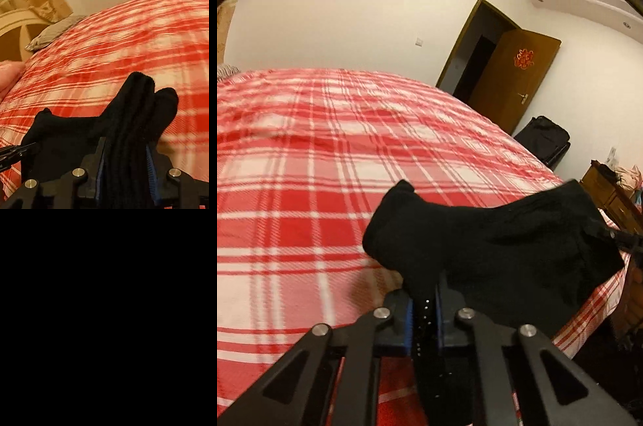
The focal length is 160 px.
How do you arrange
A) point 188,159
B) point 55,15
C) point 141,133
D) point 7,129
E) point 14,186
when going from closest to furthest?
point 141,133 < point 188,159 < point 14,186 < point 7,129 < point 55,15

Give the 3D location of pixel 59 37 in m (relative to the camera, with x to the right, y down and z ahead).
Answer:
(-0.382, -0.541, 1.205)

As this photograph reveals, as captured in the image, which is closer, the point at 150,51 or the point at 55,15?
the point at 150,51

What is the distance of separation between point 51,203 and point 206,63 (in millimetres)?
312

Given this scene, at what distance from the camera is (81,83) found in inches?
17.42

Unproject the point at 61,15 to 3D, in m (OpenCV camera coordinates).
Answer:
(-0.548, -1.041, 1.649)

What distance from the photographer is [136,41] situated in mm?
469

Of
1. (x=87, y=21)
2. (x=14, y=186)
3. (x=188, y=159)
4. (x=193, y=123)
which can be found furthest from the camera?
(x=87, y=21)

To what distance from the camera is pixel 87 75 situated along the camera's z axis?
1.496 ft

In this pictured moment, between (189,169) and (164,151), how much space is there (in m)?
0.042

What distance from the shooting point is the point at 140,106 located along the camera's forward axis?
13.7 cm

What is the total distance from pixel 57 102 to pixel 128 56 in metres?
0.233

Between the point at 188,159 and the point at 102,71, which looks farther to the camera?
the point at 102,71

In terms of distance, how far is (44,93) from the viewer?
0.528 meters

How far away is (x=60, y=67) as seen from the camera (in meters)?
0.633

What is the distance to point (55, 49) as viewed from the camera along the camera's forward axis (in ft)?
3.102

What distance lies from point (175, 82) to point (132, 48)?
0.231 m

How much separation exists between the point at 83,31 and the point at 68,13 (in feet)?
3.576

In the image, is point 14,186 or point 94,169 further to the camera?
point 14,186

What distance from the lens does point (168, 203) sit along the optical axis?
6.0 centimetres

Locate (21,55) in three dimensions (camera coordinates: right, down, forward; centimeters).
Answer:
(-78.1, -43.8, 129.1)

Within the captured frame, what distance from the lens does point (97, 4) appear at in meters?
1.980

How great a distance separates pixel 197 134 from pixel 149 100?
0.094 metres
